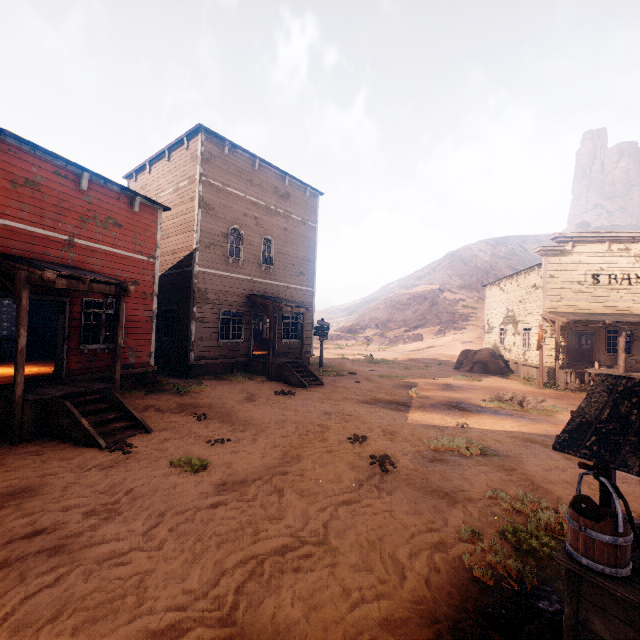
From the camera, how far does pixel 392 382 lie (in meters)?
16.6

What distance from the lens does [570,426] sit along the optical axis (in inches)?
110

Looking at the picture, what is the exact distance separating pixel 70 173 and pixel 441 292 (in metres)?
57.2

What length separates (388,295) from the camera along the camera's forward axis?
70312 millimetres

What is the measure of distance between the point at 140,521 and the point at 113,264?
8.93 meters

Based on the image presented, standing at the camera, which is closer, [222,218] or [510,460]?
[510,460]

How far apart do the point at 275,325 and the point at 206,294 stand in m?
4.37

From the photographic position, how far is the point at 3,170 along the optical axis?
7.80 m

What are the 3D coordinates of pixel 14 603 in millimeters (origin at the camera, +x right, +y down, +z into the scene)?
(-2829, 2625, 2963)

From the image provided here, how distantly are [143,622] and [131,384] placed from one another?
960 cm

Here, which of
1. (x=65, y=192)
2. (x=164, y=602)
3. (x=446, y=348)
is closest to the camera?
(x=164, y=602)

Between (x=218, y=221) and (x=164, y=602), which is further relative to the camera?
(x=218, y=221)

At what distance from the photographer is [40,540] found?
381cm

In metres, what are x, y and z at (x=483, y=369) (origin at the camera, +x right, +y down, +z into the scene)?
(11.57, 3.50, 22.64)

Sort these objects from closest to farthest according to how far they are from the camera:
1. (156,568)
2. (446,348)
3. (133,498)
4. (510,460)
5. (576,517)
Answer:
(576,517) → (156,568) → (133,498) → (510,460) → (446,348)

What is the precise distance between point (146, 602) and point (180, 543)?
85 cm

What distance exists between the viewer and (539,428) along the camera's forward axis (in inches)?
363

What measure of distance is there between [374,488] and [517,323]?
70.9 feet

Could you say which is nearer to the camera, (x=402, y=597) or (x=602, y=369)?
(x=402, y=597)

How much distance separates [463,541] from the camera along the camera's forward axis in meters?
4.13

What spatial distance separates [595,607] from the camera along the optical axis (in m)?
2.65

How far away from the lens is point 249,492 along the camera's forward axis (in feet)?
16.5

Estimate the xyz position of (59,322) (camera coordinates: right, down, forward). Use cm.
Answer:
(-745, 7, 915)
